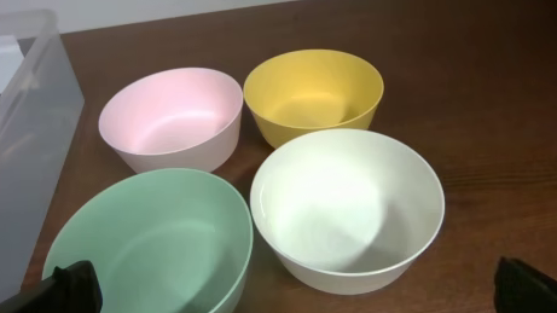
Would the surface at (28, 300) be more than 1 inch from the camera in this shot? Answer yes or no. yes
closest to cam between the surface at (167, 156) and the surface at (279, 27)? surface at (167, 156)
Of the surface at (117, 108) and the surface at (297, 279), is the latter farther from the camera? Answer yes or no. no
If you measured straight from the surface at (279, 27) to the surface at (152, 97) with a ruler, what would you get (inches)? Leave out the unit. 9.1
Depth of the surface at (437, 30) from the viewer (inches)? Leave out the unit. 19.2
Along the viewing direction, how far away is the surface at (152, 97) (inches)? Leave out the unit. 14.5
Estimate the real-world distance between the surface at (167, 156) and the surface at (28, 300). Answer in inches. Leave out the unit. 8.8
